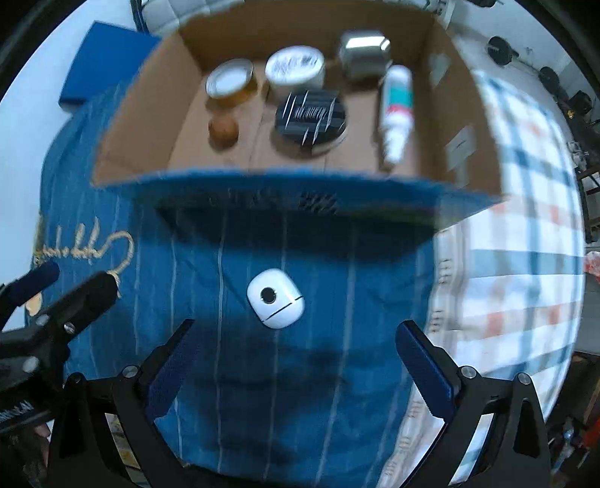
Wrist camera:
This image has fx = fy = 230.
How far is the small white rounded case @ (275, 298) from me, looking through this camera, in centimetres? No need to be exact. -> 21 centimetres.
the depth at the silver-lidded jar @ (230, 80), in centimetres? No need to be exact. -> 23 centimetres.
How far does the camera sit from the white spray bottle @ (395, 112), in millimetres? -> 190 millimetres.
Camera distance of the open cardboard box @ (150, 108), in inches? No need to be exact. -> 8 inches.
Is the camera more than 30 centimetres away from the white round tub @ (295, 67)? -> No.
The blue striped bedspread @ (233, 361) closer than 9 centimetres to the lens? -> No.
